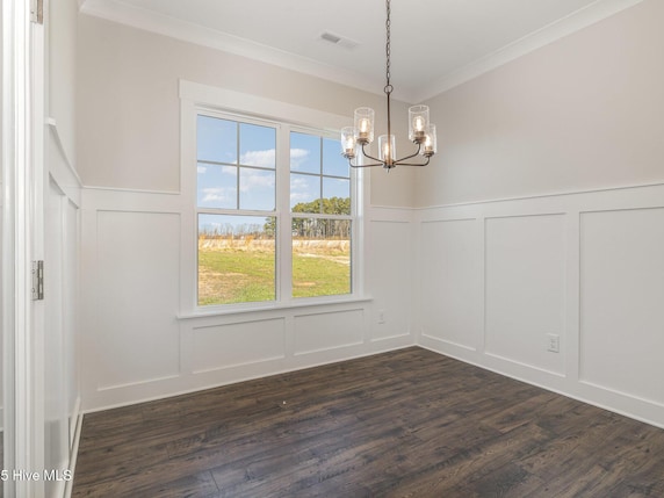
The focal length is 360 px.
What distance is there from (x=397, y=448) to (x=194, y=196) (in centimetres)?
242

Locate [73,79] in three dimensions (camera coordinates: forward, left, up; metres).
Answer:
(2.35, 1.67, 1.10)

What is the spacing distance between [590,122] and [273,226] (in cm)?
278

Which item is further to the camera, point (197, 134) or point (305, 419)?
point (197, 134)

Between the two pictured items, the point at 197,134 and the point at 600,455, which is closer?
the point at 600,455

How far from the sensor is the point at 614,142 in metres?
2.62

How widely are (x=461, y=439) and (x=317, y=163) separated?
2.76 meters

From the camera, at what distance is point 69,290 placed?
2.04 metres

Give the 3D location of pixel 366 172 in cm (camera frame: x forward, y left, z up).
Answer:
(393, -38, 84)

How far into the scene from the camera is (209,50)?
307cm

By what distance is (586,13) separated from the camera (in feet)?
8.91

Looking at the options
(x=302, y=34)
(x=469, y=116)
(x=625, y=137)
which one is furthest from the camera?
(x=469, y=116)

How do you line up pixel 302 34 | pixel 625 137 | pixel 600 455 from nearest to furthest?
pixel 600 455, pixel 625 137, pixel 302 34

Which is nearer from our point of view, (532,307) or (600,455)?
(600,455)

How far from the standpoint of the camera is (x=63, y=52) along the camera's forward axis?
176 cm

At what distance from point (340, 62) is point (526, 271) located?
265 centimetres

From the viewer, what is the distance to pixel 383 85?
3.98m

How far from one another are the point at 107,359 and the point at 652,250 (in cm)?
395

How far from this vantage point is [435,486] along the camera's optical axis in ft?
5.99

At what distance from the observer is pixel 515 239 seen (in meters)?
3.27

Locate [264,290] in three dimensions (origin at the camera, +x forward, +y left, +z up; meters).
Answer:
(3.45, 0.65, -0.40)

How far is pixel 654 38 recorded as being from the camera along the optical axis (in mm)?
2422

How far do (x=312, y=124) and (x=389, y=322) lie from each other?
2.31 m
